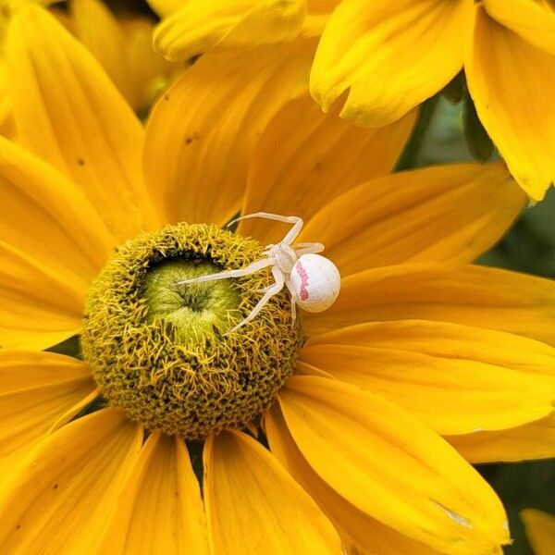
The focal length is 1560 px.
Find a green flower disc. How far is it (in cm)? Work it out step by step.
Position in the image: (187, 333)
Edge pixels: (115, 253), (263, 411)
Size in the image = √((263 - 115)² + (411 - 253)²) = 216 px
Actual size ≈ 2.1 cm
Distance = focal length · actual size / size in the image = 1560 · 2.1 / 216 = 15.2 cm
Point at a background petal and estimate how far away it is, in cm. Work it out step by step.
Position in the image: (417, 217)
Edge pixels: (299, 240), (524, 197)
Size in the image = √((524 - 299)² + (240 - 197)²) = 229 px
Actual size ≈ 2.4 cm
Distance = focal length · actual size / size in the image = 1560 · 2.4 / 229 = 16.3 cm
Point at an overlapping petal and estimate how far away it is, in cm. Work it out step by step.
Position in the image: (77, 118)
Edge pixels: (18, 13), (141, 229)
Size in the image = √((141 - 18)² + (229 - 13)²) = 249 px
Actual size ≈ 2.6 cm
Distance = focal length · actual size / size in the image = 1560 · 2.6 / 249 = 16.3 cm
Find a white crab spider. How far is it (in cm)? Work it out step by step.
Position in the image: (289, 271)
Edge pixels: (178, 282), (340, 282)
Size in the image = 340 - 178 = 162 px
Actual size ≈ 1.6 cm
Distance = focal length · actual size / size in the image = 1560 · 1.6 / 162 = 15.4 cm
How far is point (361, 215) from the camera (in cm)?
16.0
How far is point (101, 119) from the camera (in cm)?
16.5
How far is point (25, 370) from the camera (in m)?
0.154
